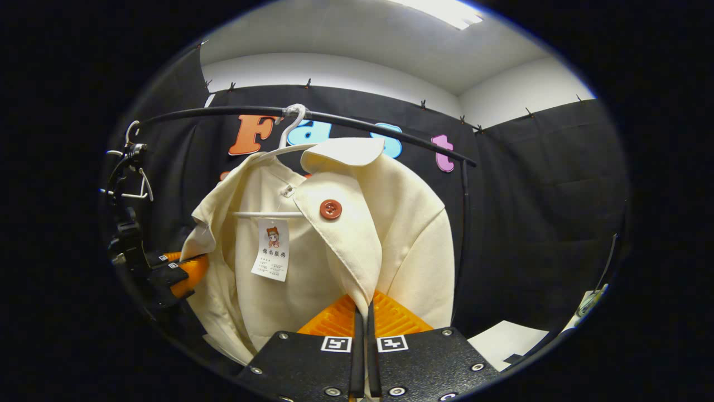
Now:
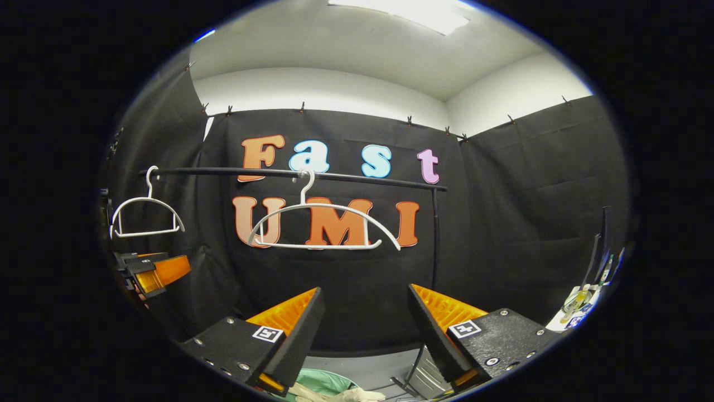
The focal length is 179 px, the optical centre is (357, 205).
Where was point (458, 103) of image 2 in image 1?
[471, 98]
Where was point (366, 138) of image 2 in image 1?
[376, 116]
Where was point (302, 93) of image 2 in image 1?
[310, 74]
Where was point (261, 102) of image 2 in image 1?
[266, 82]
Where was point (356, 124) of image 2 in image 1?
[365, 102]
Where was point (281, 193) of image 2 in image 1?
hidden
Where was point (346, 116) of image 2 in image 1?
[355, 94]
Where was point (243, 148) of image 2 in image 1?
[239, 121]
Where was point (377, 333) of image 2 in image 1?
hidden
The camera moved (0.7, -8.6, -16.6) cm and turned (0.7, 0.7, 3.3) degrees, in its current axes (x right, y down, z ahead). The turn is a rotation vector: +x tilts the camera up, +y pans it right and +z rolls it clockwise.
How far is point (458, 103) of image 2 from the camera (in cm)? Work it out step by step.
Same point in image 1: (471, 98)
Lens distortion: too large to triangulate
Estimated depth ≈ 186.1 cm
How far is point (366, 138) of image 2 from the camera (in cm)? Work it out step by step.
Same point in image 1: (376, 116)
Lens distortion: too large to triangulate
Estimated depth ≈ 116.4 cm
